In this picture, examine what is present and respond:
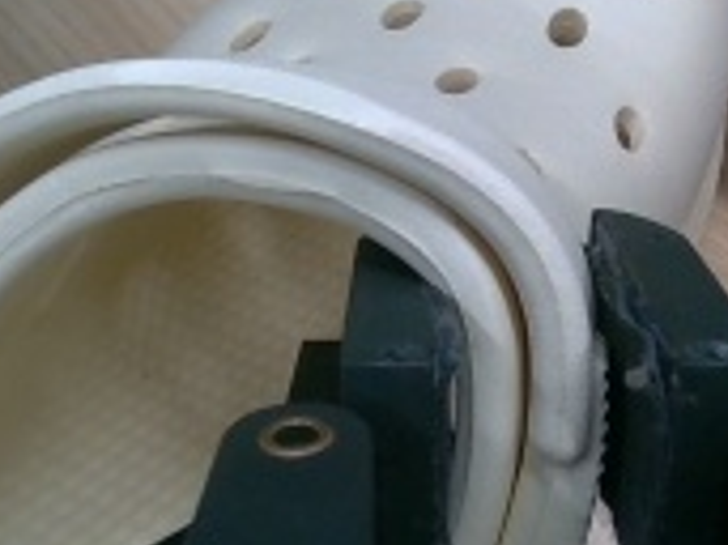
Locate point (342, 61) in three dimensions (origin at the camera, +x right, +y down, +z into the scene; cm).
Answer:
(-0.3, -2.8, 12.3)

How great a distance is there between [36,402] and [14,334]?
19mm

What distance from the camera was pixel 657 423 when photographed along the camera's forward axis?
76mm

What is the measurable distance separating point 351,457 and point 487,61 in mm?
69

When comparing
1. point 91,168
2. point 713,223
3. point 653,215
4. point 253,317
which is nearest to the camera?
point 91,168

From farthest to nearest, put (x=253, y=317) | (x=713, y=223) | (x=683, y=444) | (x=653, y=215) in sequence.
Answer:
(x=713, y=223)
(x=253, y=317)
(x=653, y=215)
(x=683, y=444)

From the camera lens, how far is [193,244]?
0.453ft

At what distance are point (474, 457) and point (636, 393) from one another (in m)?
0.017

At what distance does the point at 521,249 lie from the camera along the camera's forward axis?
8.6 cm

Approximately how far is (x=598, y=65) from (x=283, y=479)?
8.0 centimetres

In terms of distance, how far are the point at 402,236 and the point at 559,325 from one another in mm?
17

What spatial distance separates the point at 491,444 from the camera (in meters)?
0.088

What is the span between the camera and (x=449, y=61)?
122 mm

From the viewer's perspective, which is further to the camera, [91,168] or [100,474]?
[100,474]

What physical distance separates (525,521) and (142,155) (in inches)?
2.04

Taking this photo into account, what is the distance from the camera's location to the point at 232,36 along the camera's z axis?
140mm

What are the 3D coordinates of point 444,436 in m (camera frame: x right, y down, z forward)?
(0.007, 0.014, 0.081)

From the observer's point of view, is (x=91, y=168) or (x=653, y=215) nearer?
(x=91, y=168)

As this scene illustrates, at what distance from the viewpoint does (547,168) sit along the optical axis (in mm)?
109

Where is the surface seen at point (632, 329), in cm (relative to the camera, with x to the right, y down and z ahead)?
(2.4, 0.5, 8.1)

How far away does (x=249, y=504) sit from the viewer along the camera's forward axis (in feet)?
0.215

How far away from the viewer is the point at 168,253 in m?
0.138
